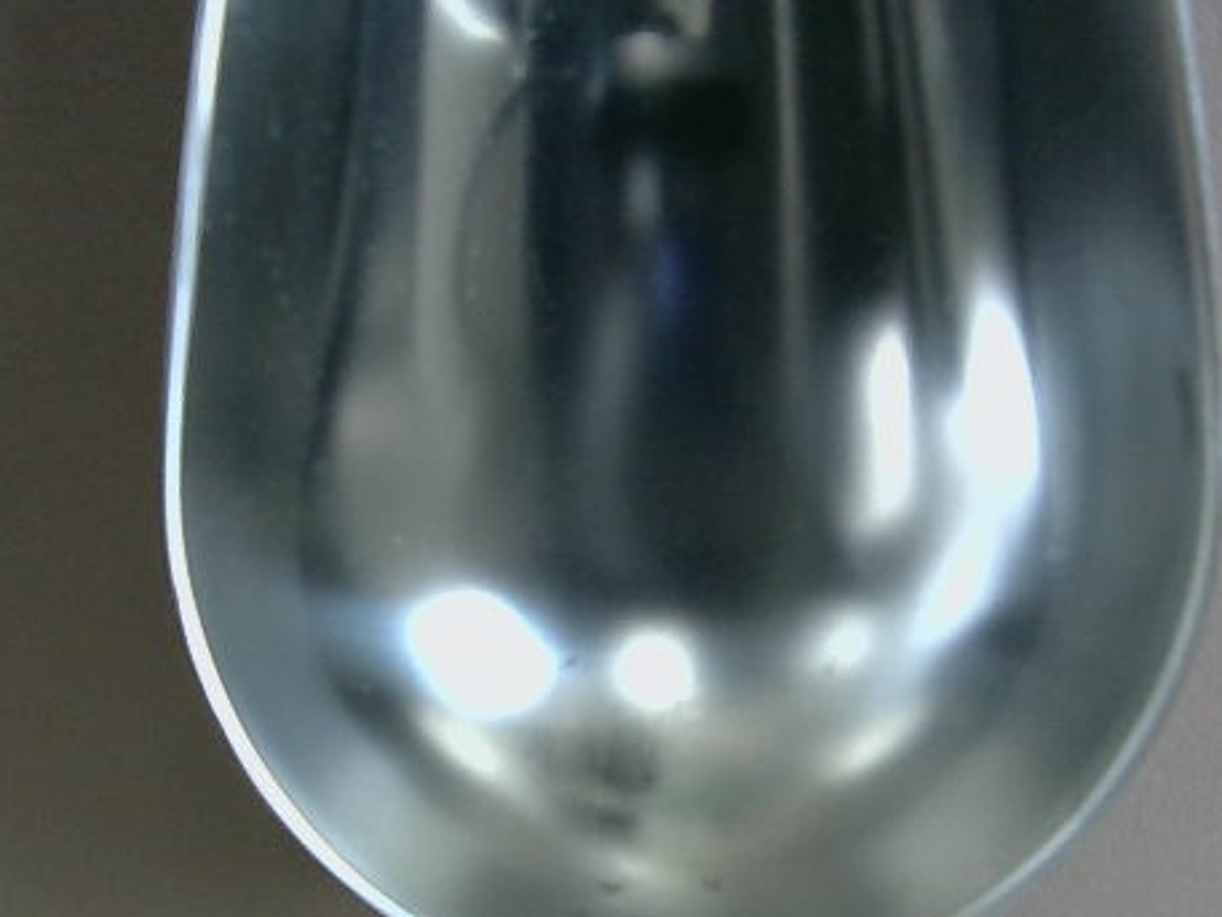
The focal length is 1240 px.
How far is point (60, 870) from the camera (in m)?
0.174
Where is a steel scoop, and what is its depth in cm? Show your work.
Position in the image: (693, 415)
Edge pixels: (183, 614), (1196, 614)
Size in pixels = 1196 - 183 = 1013 px
Actual size ~ 11.0 cm
Depth = focal length * actual size / size in pixels = 1240 * 11.0 / 1013 = 13.5 cm
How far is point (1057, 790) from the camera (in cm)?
13.4
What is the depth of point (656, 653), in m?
0.141
